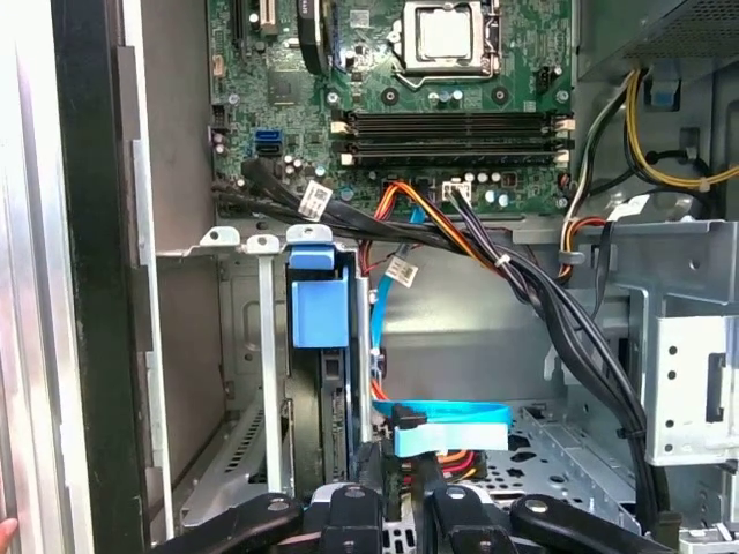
[request] How far does the spot at <325, 34> lie from the point of view of this shot?
Options: 87 cm | 58 cm | 39 cm | 26 cm
[reply] 26 cm
[request] How far does the spot at <300, 249> lie from the point of view of this shot?
Options: 10 cm | 18 cm | 6 cm
[reply] 18 cm
[request] How far does the spot at <325, 53> lie from the point of view of this shot?
Options: 27 cm | 53 cm
[reply] 27 cm
[request] How far does the spot at <557, 261> lie from the point of view of this shot?
Options: 33 cm | 66 cm | 260 cm | 131 cm
[reply] 33 cm
[request] How far does the spot at <736, 238> lie from the point of view of this shot?
Options: 29 cm | 48 cm | 18 cm | 11 cm
[reply] 18 cm
[request] How far does the spot at <259, 442> lie from the point of view of this shot?
Options: 12 cm | 27 cm | 126 cm | 58 cm
[reply] 27 cm
[request] What is the distance between the camera and the spot at <492, 64>?
Options: 12 cm | 31 cm | 7 cm | 19 cm
[reply] 31 cm
